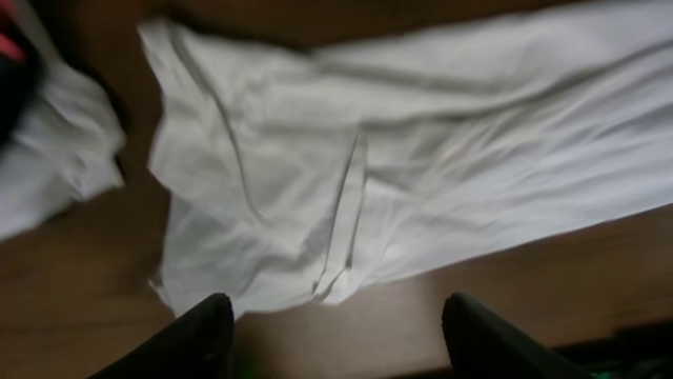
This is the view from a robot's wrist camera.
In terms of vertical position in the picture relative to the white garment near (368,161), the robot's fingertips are further down.
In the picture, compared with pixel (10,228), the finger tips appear lower.
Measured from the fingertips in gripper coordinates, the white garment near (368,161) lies 25mm to the right, 33mm down and 198mm forward.
